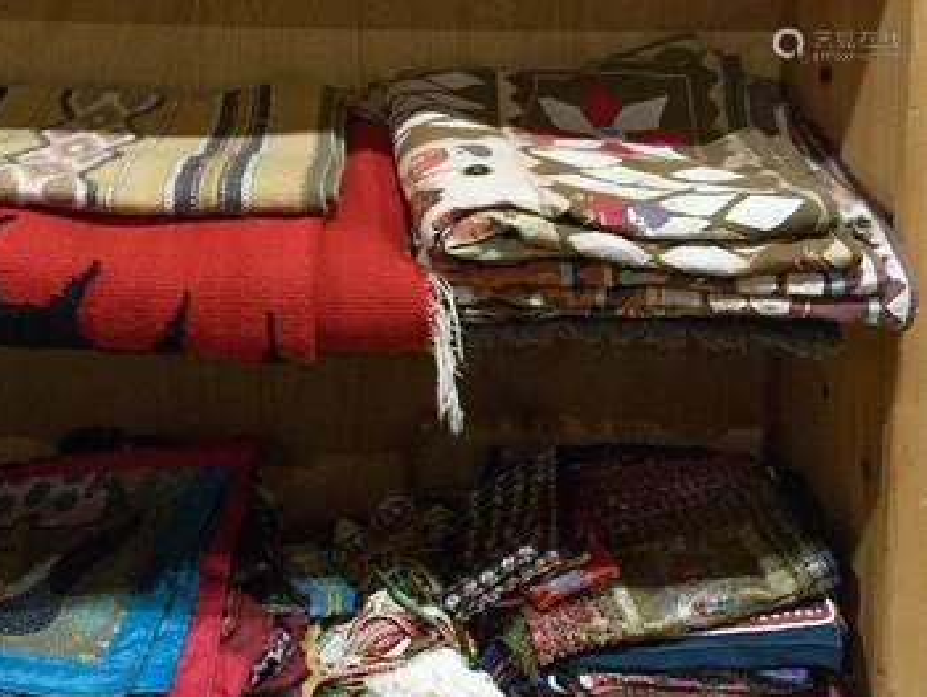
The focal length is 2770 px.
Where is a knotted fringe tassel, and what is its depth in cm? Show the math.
Pixel: (446, 353)
Endpoints: (440, 276), (454, 433)
Span in the image = √((454 - 440)² + (433 - 276)²) = 158 px
Actual span ≈ 11.4 cm
Distance from the camera = focal length × actual span / span in the image = 2770 × 11.4 / 158 = 199.9 cm
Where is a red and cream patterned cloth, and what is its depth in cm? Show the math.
Pixel: (634, 197)
Endpoints: (401, 165), (893, 239)
Span in the image = √((893 - 401)² + (239 - 165)²) = 498 px
Actual span ≈ 36.7 cm
Distance from the camera = focal length × actual span / span in the image = 2770 × 36.7 / 498 = 204.1 cm
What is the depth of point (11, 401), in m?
2.54
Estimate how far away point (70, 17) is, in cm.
246.2
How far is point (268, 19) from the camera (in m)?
2.46
